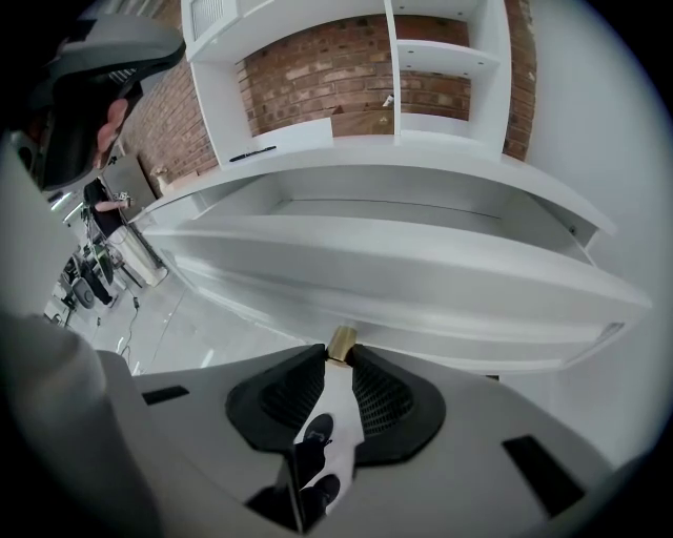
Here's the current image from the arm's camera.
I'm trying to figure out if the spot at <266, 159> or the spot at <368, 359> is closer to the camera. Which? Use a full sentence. Out of the spot at <266, 159> and the spot at <368, 359>, closest to the camera is the spot at <368, 359>.
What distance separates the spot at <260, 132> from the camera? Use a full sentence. The distance from the camera to the spot at <260, 132> is 663 mm.
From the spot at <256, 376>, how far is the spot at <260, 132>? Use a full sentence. In the real scene, the spot at <256, 376> and the spot at <260, 132> are separated by 1072 mm, point to point.
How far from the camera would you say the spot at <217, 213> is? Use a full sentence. Judging by eye, the spot at <217, 213> is 229 mm from the camera.
